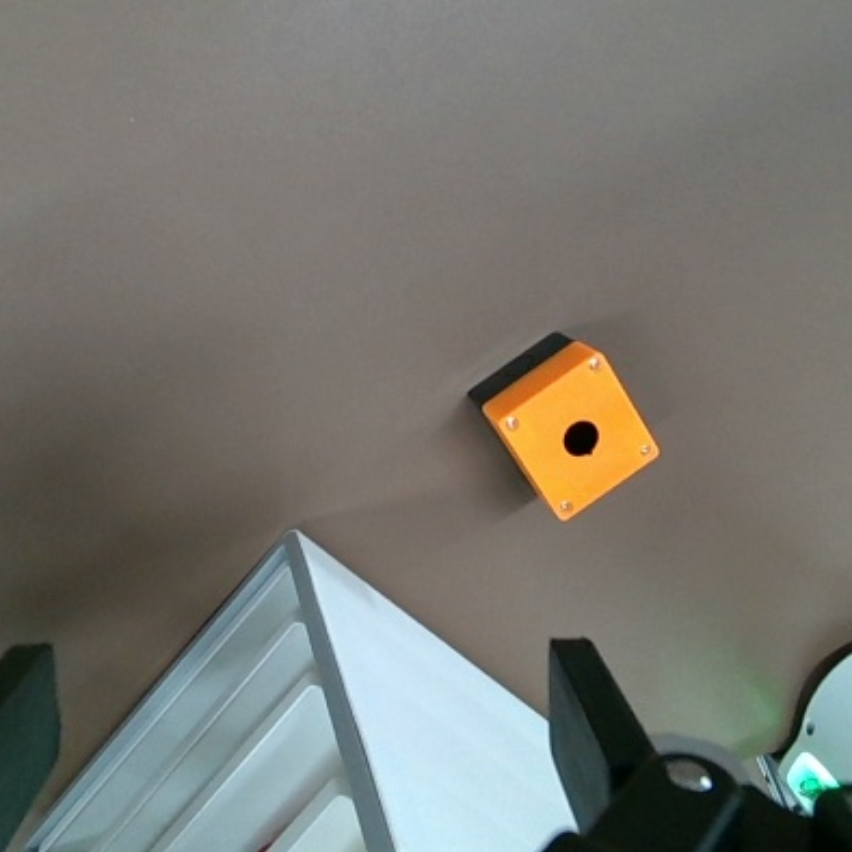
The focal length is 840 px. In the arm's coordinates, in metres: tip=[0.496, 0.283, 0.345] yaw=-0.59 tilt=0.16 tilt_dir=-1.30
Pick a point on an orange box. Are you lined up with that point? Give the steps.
Orange box: pixel (556, 403)
Going straight down, the gripper lands at: (260, 326)
Gap right in the picture ≈ 0.164 m
Gap up in the picture ≈ -0.040 m
Picture right, in the arm's axes = (cos(yaw), sin(yaw)) = (cos(-0.59), sin(-0.59)) = (0.831, -0.556)
Picture up, in the arm's axes = (-sin(yaw), cos(yaw)) = (0.556, 0.831)
Move = gap right * picture right + gap up * picture up = 0.164 * (0.831, -0.556) + (-0.040) * (0.556, 0.831) = (0.114, -0.124) m
Target = tip + move = (0.496, 0.283) + (0.114, -0.124) = (0.610, 0.159) m
Length of the move = sqrt(0.114^2 + (-0.124)^2) = 0.168 m
Lined up (within 0.02 m)? 0.168 >= 0.02, so no
